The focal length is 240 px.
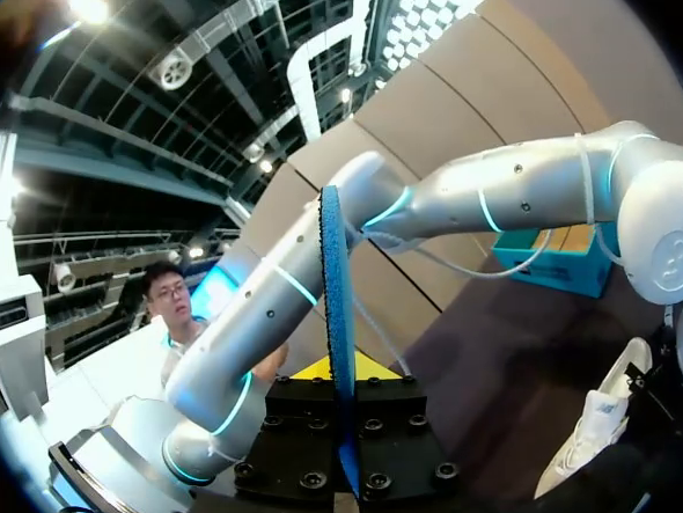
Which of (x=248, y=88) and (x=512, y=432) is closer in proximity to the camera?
(x=512, y=432)

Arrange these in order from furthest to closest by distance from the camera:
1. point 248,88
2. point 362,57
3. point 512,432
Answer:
point 362,57, point 248,88, point 512,432

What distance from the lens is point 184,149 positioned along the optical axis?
4.848 metres

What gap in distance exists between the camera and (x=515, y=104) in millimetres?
1320

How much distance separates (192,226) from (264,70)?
17.111 feet

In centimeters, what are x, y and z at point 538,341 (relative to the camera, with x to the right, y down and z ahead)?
(47.4, 20.0, 41.8)

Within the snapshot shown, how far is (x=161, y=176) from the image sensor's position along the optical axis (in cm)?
460.1

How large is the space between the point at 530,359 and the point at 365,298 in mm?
1337

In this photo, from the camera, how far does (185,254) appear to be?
7.197 m

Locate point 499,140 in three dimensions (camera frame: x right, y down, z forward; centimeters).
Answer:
(129.7, -97.4, 154.4)

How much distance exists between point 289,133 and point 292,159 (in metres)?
6.270

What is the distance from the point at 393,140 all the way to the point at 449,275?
1147mm

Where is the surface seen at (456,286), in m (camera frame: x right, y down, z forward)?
(0.882, 0.227, 1.716)

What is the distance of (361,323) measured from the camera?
1757 mm

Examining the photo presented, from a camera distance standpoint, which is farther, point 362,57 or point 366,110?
point 362,57

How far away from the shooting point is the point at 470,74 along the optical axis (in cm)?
135.9

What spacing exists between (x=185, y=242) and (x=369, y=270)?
780.7 centimetres

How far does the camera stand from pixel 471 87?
1414mm

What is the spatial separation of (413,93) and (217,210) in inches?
274.67

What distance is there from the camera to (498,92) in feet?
4.382

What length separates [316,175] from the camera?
62.21 inches

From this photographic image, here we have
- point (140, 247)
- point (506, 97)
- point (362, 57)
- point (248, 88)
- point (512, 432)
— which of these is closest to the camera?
point (512, 432)

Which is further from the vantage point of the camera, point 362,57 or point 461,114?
point 362,57
